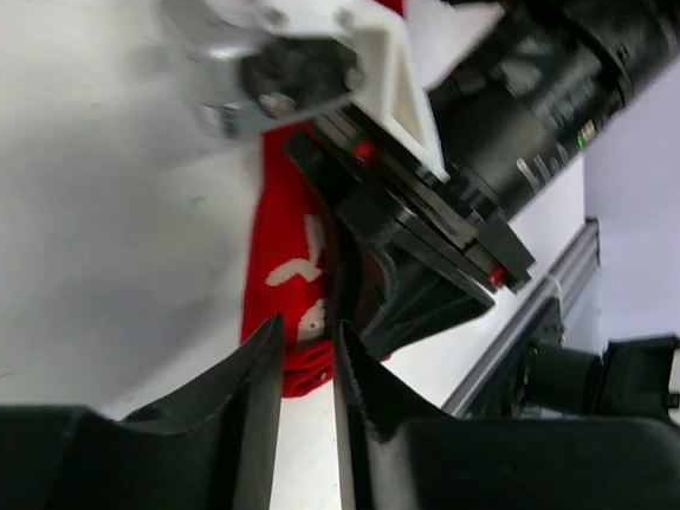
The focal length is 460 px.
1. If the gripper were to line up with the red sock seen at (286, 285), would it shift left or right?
left
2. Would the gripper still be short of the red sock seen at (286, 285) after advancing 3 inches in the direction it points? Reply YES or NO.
NO
